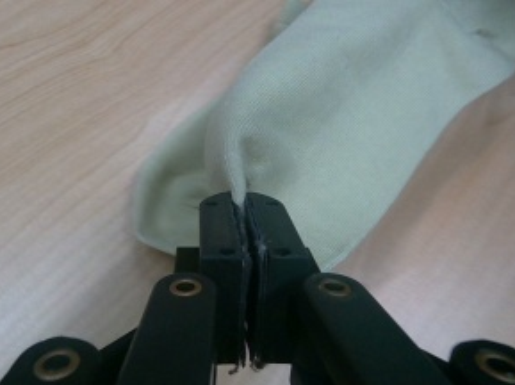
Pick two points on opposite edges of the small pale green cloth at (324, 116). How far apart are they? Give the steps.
Real span ~ 7.2 cm
Endpoints: (260, 53), (398, 190)
Apparent span = sqrt((398 - 260)**2 + (190 - 53)**2) = 194 px
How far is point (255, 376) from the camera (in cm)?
15.3
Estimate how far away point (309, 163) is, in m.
0.137
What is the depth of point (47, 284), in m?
0.163
